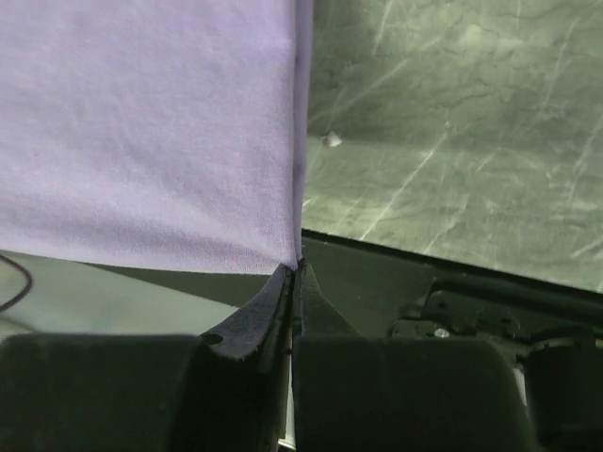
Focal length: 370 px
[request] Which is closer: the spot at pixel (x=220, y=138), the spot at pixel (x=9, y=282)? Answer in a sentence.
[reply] The spot at pixel (x=220, y=138) is the nearer one.
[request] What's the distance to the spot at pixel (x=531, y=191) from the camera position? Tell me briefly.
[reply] Roughly 7.2 inches.
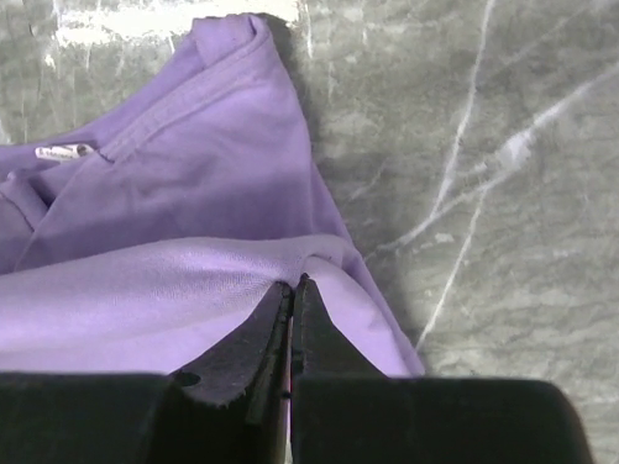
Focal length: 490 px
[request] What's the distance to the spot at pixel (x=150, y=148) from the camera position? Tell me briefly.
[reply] Roughly 9.6 inches.
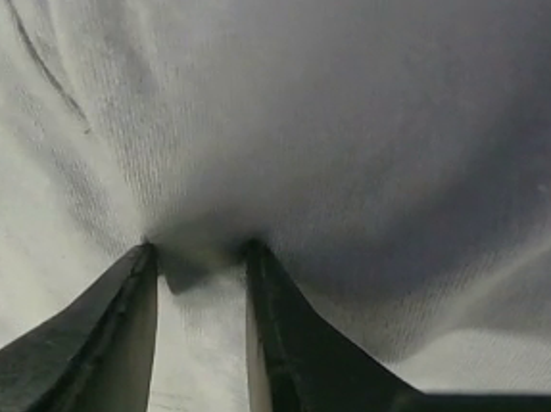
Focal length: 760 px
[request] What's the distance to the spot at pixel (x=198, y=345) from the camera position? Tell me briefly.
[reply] Roughly 6.9 inches.
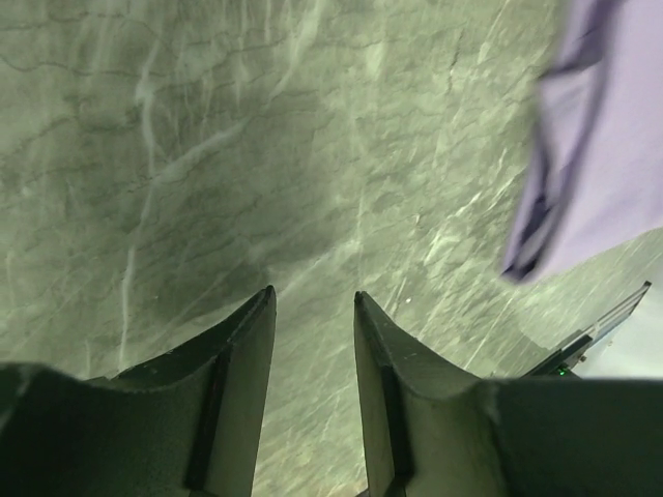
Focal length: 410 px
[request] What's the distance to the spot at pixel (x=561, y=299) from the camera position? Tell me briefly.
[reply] Roughly 16.3 inches.
